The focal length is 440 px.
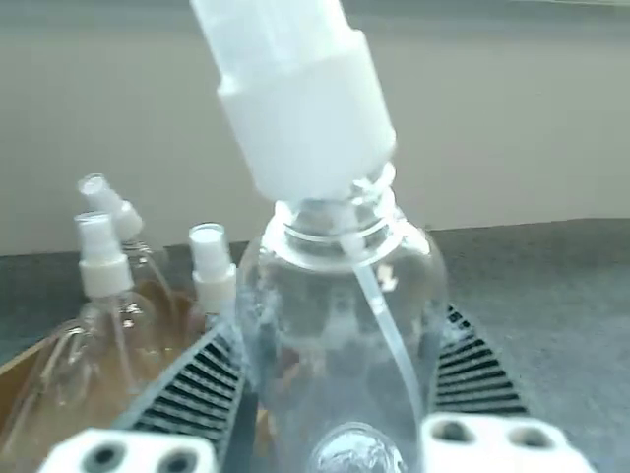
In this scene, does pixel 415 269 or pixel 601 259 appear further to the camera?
pixel 601 259

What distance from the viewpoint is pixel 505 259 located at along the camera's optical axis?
17.93 inches

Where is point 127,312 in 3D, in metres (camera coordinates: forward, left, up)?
(0.248, 0.104, -0.043)

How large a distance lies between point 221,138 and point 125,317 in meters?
0.22

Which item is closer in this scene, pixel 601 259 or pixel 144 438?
pixel 144 438

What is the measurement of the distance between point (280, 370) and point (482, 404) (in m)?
0.04

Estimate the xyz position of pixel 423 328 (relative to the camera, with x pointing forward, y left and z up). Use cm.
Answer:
(8.8, -2.2, -1.8)

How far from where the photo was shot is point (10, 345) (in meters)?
0.35

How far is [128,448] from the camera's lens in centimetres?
7.0

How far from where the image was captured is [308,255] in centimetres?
7.8

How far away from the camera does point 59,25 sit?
13.63 inches

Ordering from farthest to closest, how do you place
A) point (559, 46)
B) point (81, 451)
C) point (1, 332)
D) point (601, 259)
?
point (601, 259)
point (559, 46)
point (1, 332)
point (81, 451)

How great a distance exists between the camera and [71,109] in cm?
38.2

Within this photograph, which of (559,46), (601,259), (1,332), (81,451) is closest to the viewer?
(81,451)

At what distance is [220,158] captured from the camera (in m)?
0.43

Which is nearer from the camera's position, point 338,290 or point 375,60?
point 338,290

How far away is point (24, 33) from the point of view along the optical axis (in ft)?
1.13

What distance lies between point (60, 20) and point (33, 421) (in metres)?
0.29

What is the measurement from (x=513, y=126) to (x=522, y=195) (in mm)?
86

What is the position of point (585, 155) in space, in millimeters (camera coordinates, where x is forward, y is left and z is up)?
(487, -295, 88)

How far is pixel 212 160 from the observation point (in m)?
0.43

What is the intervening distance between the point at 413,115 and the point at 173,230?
267 millimetres

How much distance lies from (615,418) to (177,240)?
1.321 feet
